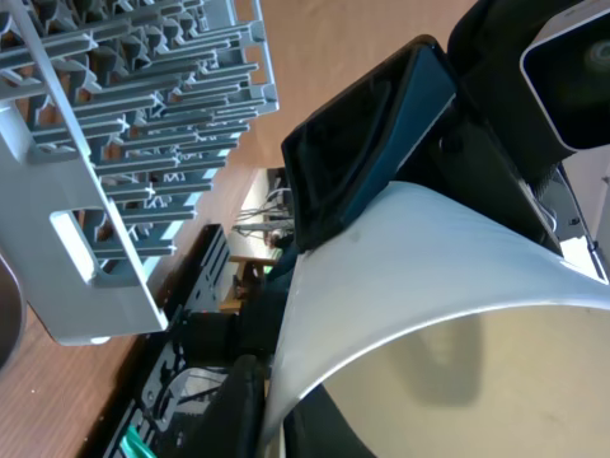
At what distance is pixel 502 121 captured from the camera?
15.5cm

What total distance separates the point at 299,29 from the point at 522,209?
724 mm

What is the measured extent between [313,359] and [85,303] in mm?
268

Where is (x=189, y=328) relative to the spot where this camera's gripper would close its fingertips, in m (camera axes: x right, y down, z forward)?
(-0.116, 0.075, 0.347)

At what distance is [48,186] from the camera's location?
0.752 ft

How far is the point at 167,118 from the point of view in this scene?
0.450 meters

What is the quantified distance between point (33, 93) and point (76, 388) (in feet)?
0.811

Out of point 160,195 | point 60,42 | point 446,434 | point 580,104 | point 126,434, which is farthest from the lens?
point 160,195

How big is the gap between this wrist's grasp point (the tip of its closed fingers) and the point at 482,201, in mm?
106

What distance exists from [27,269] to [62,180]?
0.282 ft

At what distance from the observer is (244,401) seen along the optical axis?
6.9cm

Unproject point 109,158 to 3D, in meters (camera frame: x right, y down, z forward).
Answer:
(-0.196, -0.071, 0.397)

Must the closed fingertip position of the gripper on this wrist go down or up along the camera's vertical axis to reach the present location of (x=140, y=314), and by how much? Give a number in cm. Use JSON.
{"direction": "down", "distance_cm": 2.7}

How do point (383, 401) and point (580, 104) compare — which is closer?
point (383, 401)

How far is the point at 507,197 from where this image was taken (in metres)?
0.153

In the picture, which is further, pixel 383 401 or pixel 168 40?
pixel 168 40

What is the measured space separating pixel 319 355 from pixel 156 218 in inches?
13.26

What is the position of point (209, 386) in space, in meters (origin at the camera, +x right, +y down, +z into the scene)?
(-0.115, 0.187, 0.483)

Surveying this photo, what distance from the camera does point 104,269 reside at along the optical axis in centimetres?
27.9

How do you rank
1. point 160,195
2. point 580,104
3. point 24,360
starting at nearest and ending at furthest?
1. point 580,104
2. point 24,360
3. point 160,195

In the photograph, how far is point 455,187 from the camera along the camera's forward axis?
0.517ft

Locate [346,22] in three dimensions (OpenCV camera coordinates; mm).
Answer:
(74, -379, 765)

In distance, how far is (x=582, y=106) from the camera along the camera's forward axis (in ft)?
0.467

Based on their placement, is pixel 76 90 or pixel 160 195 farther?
pixel 160 195

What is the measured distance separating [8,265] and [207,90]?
13.74 inches

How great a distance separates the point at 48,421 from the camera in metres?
0.299

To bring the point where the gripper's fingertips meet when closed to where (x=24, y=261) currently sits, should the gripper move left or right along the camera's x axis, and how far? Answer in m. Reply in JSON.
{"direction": "left", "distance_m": 0.180}
